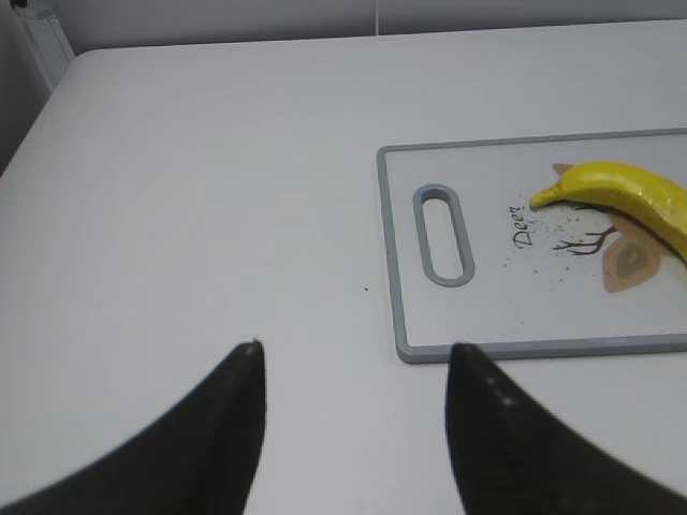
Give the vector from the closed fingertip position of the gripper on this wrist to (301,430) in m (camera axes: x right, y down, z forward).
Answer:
(-0.031, 0.088, 0.219)

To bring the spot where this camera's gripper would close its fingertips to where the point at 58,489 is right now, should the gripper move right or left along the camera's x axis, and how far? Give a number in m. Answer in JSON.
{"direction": "left", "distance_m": 0.038}

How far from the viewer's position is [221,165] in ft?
1.669

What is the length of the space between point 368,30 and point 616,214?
0.378m

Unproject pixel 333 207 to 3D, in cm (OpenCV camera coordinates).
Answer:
(-1.2, -3.1, 46.3)

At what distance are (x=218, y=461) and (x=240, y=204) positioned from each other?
402mm

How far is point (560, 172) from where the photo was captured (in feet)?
1.523

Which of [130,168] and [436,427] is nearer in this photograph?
[436,427]

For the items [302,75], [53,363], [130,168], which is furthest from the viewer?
[302,75]

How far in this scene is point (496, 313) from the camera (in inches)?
14.93

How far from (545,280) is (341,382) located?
0.169 m

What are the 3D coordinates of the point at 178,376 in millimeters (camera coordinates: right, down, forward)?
(-117, 93, 368)

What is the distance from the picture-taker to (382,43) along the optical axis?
2.073 ft

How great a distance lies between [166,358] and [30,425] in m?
0.093

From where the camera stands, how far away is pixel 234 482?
9.5 cm

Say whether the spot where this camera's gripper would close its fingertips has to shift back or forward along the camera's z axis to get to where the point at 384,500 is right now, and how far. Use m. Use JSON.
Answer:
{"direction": "forward", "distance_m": 0.190}

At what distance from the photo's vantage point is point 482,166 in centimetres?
47.6

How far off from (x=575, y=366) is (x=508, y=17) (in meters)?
0.453

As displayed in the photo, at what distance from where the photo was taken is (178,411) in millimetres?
87

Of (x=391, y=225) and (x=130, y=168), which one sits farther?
(x=130, y=168)

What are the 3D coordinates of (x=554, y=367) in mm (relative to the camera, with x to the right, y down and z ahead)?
(140, 84, 356)

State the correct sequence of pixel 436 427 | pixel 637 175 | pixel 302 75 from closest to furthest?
1. pixel 436 427
2. pixel 637 175
3. pixel 302 75

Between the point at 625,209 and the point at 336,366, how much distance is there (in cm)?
25.5

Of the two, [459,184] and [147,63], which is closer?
[459,184]

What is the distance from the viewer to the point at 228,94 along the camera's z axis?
23.04 inches

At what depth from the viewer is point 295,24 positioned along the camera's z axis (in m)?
0.647

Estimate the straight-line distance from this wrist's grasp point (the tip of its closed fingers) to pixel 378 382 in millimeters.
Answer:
245
